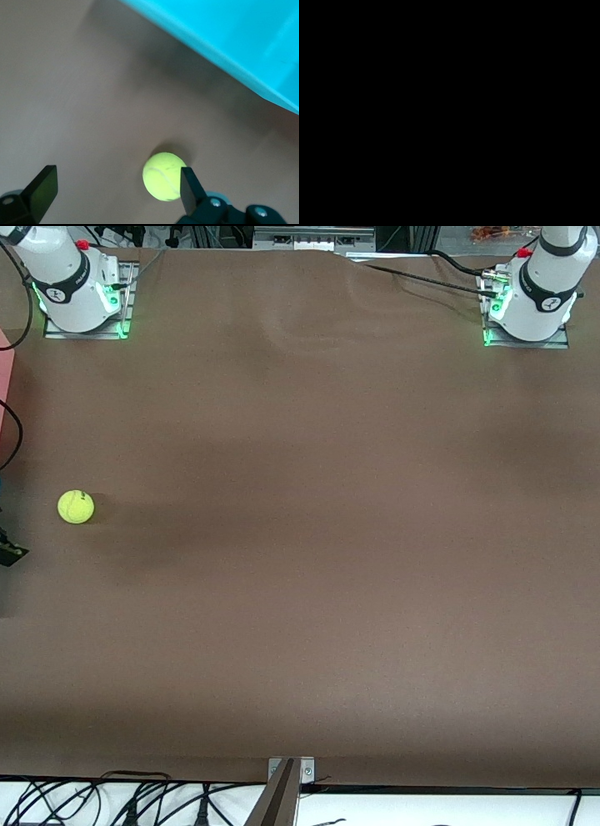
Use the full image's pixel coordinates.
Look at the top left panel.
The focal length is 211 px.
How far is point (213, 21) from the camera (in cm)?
29.4
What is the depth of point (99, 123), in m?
0.320
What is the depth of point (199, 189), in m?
0.118
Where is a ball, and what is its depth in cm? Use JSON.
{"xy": [163, 176], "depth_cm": 28.4}
